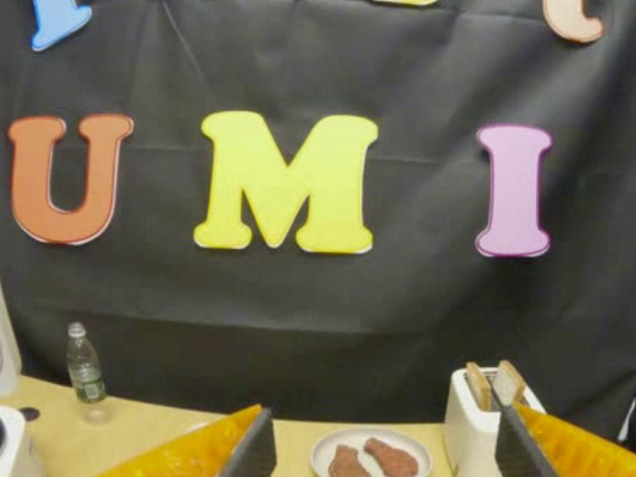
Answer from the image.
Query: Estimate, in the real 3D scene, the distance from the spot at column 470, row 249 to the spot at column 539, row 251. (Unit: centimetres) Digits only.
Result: 15.5
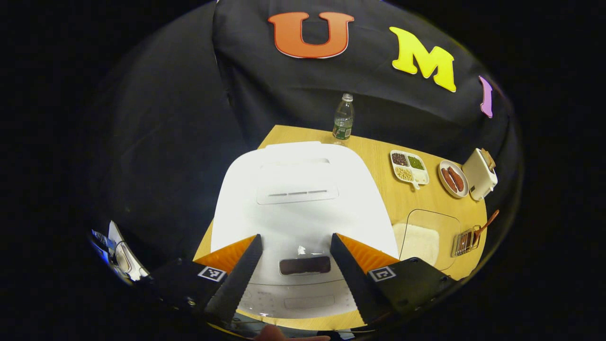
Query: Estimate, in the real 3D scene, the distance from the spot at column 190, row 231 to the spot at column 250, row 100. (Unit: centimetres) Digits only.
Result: 82.4
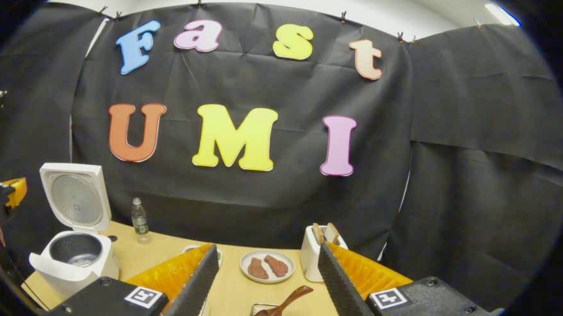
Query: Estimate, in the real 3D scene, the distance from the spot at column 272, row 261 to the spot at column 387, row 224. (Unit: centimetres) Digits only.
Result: 70.0
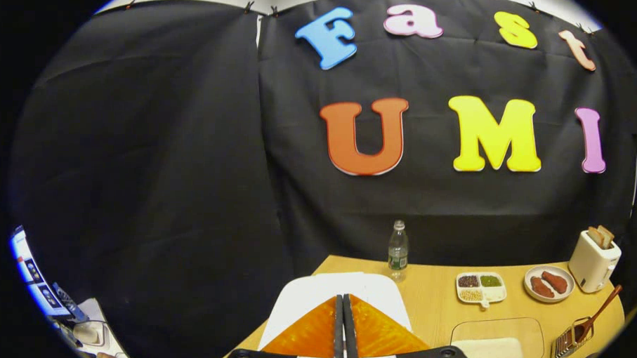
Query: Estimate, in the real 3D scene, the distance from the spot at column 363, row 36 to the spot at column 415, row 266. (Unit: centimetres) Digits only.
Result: 95.6
